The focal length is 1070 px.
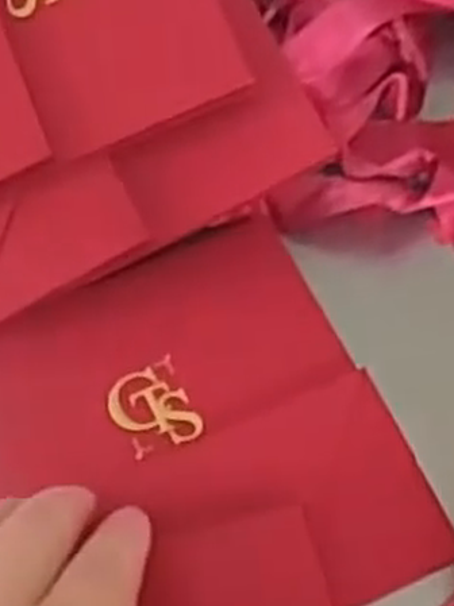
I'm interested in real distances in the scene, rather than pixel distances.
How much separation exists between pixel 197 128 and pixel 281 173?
32 mm

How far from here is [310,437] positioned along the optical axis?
356mm

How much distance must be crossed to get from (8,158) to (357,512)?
0.164m

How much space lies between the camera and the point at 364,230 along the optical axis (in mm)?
411

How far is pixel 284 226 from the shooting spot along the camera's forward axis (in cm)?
41.1

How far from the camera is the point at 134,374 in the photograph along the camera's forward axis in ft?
1.206

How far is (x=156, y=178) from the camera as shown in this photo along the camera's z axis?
1.217 ft

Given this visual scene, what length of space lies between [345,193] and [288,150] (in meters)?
0.044

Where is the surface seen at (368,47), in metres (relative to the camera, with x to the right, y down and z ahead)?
(0.052, -0.095, 0.418)

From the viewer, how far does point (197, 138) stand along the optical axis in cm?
37.2

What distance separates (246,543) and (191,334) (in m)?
0.079

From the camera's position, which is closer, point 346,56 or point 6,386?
point 6,386

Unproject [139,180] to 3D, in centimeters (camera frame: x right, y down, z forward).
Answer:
(-3.0, -4.2, 37.0)

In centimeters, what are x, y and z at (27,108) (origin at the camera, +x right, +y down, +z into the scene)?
(-6.8, -6.6, 36.4)

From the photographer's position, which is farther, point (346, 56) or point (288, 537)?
point (346, 56)

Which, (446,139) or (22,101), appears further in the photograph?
(446,139)

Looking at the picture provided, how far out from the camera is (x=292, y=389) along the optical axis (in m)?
0.369

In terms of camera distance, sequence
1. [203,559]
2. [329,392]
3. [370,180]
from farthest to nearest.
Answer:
[370,180] > [329,392] > [203,559]

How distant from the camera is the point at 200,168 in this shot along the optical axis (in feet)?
1.221

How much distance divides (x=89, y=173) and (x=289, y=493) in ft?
0.419

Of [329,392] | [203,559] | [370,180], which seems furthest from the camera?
[370,180]

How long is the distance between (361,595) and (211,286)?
12.0 centimetres

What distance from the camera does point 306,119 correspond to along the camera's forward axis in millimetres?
372
